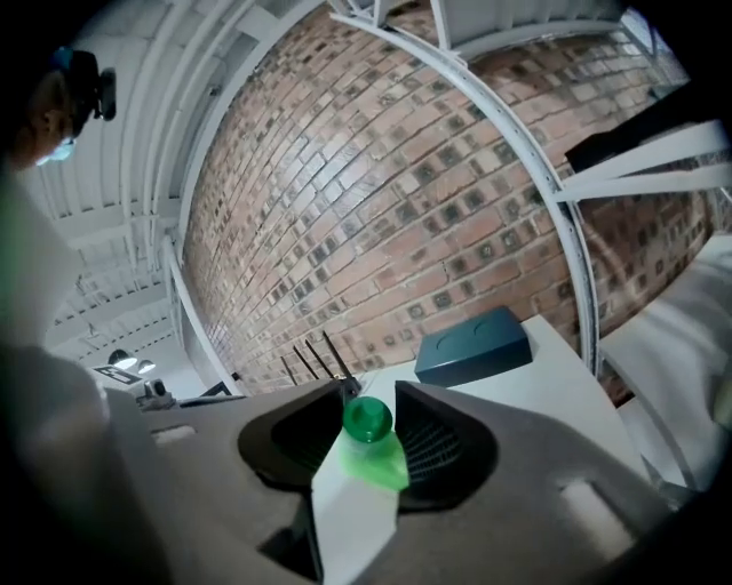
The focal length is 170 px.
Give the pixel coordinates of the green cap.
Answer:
[367,418]

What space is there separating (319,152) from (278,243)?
36.7 cm

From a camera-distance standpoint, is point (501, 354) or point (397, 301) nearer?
point (501, 354)

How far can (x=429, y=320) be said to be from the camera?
1.564 ft

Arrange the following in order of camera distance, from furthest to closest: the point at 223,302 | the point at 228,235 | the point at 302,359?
the point at 223,302
the point at 228,235
the point at 302,359

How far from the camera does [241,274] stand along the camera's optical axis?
799 millimetres

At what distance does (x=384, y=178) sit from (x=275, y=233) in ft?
1.53

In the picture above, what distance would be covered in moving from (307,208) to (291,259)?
0.20 metres

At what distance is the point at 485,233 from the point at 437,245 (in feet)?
0.40

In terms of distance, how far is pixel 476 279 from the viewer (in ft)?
1.30

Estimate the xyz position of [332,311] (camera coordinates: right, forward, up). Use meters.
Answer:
(-0.130, 0.610, -0.067)

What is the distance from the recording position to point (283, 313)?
0.73m

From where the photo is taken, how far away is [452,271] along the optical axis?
41.4cm

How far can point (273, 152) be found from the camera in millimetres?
513

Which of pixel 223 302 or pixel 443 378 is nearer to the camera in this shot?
pixel 443 378

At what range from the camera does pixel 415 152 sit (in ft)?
1.17

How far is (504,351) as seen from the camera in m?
0.27

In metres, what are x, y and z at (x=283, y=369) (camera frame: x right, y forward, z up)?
(-0.494, 0.893, -0.444)
